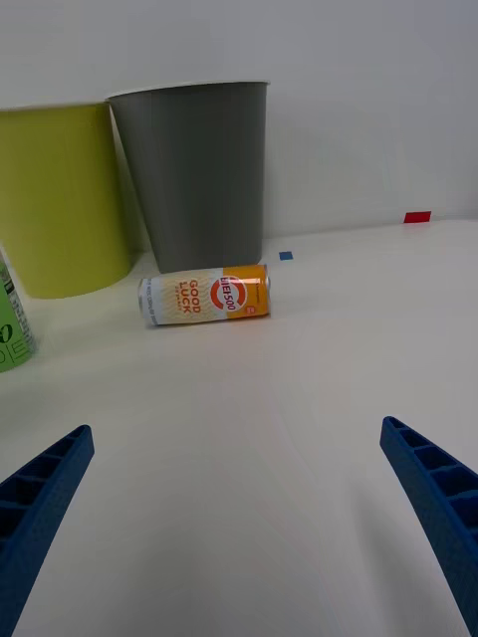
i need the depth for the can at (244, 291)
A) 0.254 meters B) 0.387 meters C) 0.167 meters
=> B
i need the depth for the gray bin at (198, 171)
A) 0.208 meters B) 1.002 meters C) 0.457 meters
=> C
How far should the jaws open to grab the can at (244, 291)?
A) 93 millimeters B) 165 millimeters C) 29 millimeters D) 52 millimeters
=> D
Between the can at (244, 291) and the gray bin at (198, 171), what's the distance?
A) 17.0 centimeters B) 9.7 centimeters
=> A
